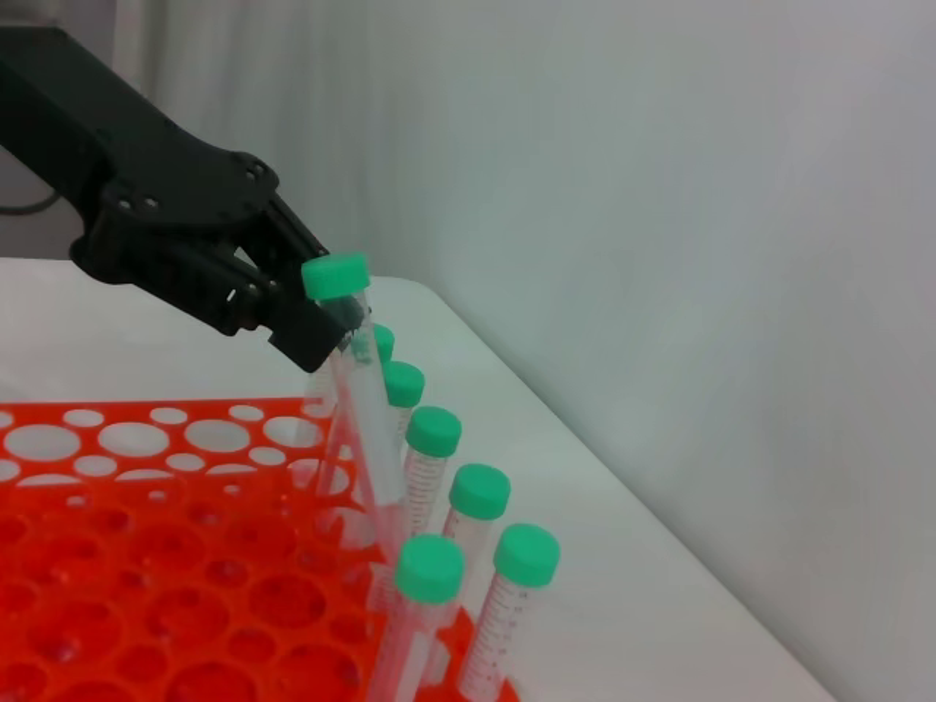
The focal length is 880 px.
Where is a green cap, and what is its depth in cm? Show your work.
Location: (528, 549)
Edges: (499, 544), (557, 566)
Span in pixels = sqrt((557 - 499)^2 + (566 - 544)^2) = 62 px
Physical span ≈ 1.9 cm
Depth = focal length * physical span / span in pixels = 880 * 1.9 / 62 = 27.0 cm
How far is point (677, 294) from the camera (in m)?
0.524
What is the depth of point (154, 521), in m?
0.356
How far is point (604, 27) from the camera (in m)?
0.576
